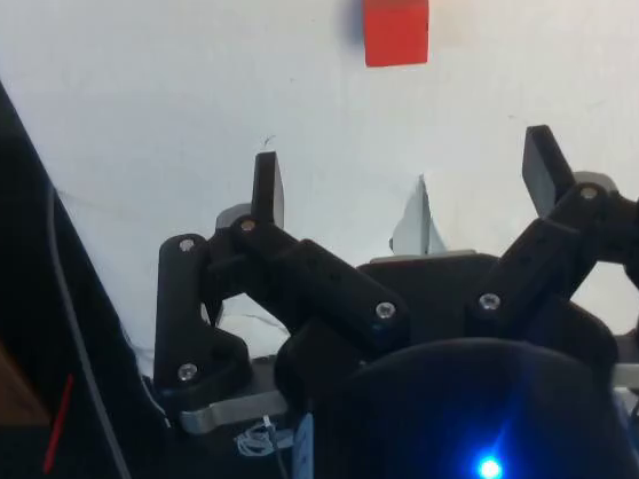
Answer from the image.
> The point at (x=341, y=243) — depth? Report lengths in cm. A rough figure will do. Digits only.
78
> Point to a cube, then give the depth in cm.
(x=395, y=21), 52cm
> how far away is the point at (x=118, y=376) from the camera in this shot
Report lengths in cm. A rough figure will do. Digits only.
120
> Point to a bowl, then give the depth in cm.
Not in frame
